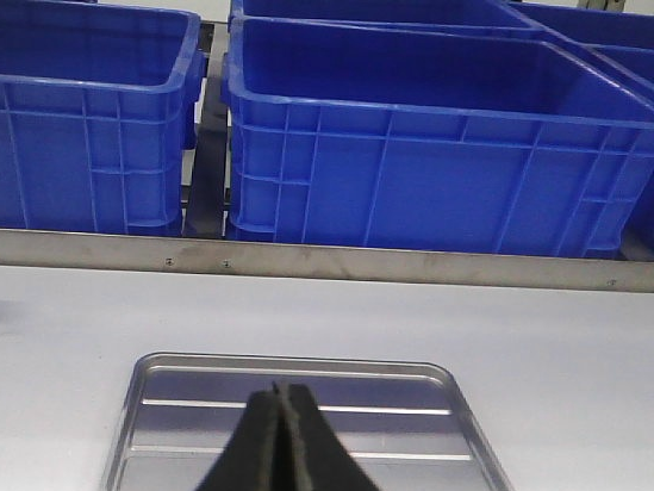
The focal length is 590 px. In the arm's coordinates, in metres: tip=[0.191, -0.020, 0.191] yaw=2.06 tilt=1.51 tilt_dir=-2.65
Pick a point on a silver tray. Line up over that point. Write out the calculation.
Silver tray: at (404, 420)
Going straight down, the gripper lands: below the image
Offset right in the image ≈ 0.096 m
Offset up in the image ≈ 0.239 m
Image right, in the arm's axes = (cos(yaw), sin(yaw)) = (cos(2.06), sin(2.06)) = (-0.470, 0.883)
Image up, in the arm's axes = (-sin(yaw), cos(yaw)) = (-0.883, -0.470)
Move = offset right × image right + offset up × image up = 0.096 × (-0.470, 0.883) + 0.239 × (-0.883, -0.470) = (-0.256, -0.028) m
Goal = tip + move = (0.191, -0.020) + (-0.256, -0.028) = (-0.065, -0.048) m
Distance to move = √((-0.256)² + (-0.028)²) = 0.258 m
Lined up to begin with (within 0.02 m)? 0.258 ≥ 0.02, so no
